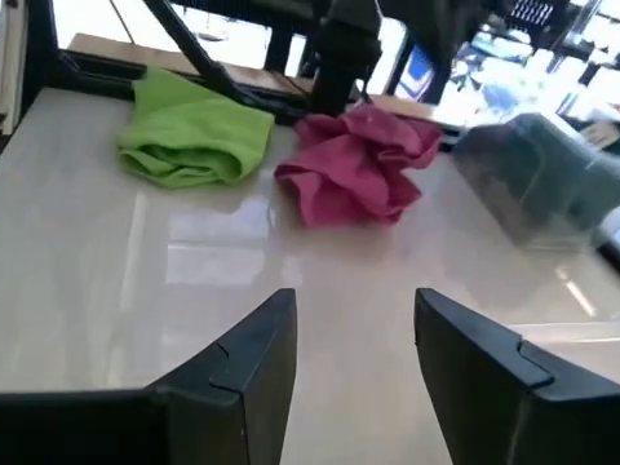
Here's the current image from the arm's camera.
Range to pixel x=432, y=189?
[a] 57.2 cm [b] 142.9 cm [c] 36.2 cm [d] 90.4 cm
Answer: [a]
how far between pixel x=314, y=58 and pixel x=5, y=372
[a] 47.3 cm [b] 100.7 cm [c] 22.3 cm
Answer: [a]
Estimate depth: pixel x=119, y=264.
[a] 8.4 cm [b] 13.4 cm [c] 33.7 cm [d] 21.3 cm
Answer: [c]
